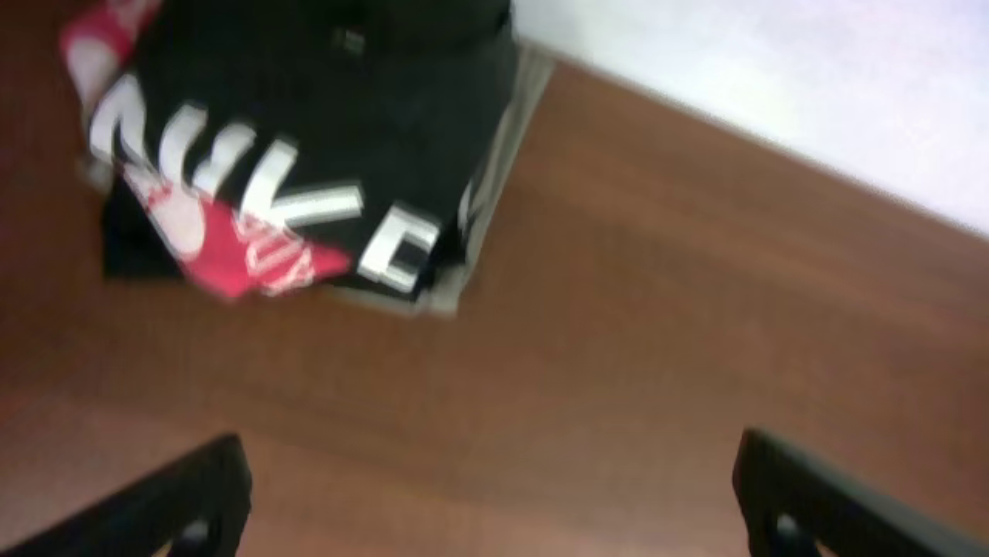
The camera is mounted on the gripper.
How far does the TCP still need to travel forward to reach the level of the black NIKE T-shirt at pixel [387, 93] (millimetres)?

247 mm

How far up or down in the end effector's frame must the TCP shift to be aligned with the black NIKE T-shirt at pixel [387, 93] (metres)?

up: 0.040 m

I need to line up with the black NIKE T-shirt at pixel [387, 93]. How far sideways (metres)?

left: 0.065 m

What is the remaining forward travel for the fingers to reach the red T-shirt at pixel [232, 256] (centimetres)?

22.4 cm

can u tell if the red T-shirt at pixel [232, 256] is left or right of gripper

left

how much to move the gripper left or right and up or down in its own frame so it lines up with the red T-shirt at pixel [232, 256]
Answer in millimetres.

left: 169 mm; down: 55 mm

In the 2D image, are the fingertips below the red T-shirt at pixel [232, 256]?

yes

